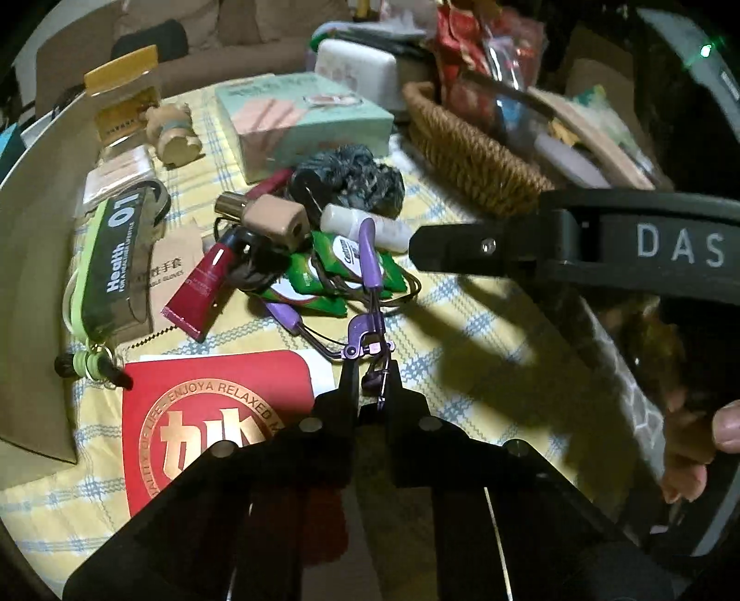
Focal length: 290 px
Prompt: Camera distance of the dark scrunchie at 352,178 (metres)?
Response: 0.171

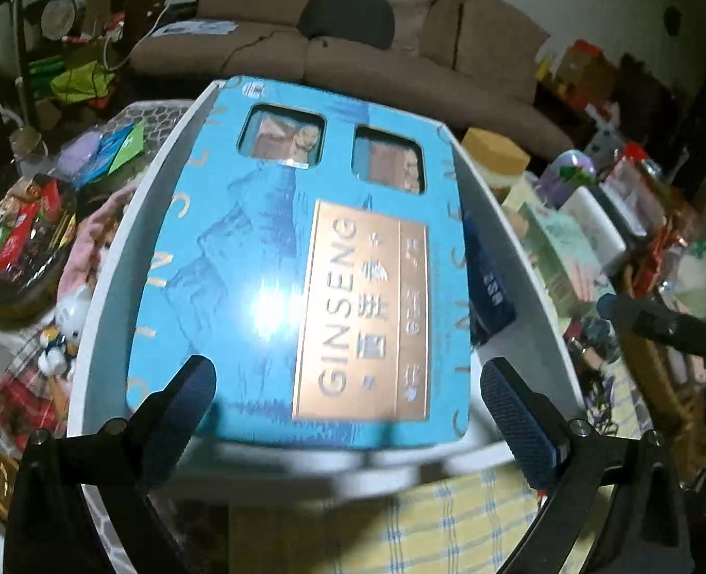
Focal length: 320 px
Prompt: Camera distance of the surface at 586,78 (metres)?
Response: 1.315

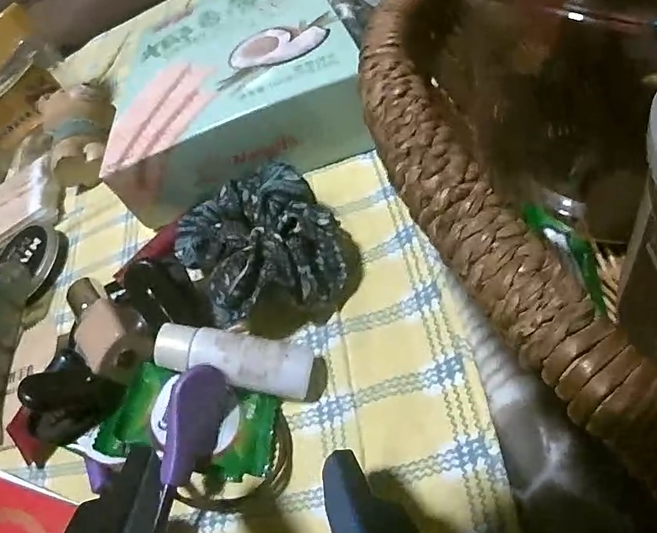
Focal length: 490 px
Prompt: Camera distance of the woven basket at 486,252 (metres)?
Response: 0.098

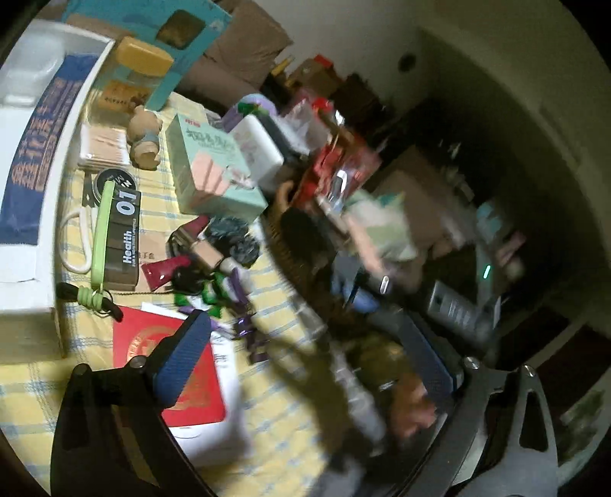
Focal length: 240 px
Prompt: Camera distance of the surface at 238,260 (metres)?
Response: 0.279

